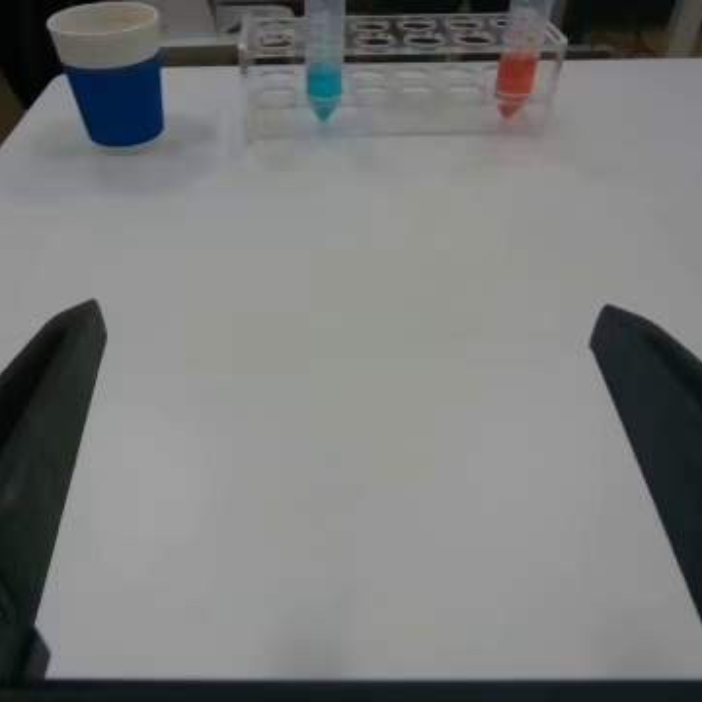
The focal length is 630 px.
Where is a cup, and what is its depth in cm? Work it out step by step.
Location: (104, 32)
Endpoints: (67, 77), (158, 73)
Apparent size = √((158 - 67)² + (77 - 73)²) = 91 px
Physical size ≈ 6.4 cm
Distance = focal length × physical size / apparent size = 630 × 6.4 / 91 = 44.3 cm
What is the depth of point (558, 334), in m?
0.329
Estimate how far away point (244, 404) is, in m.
0.298
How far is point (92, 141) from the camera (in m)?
0.487
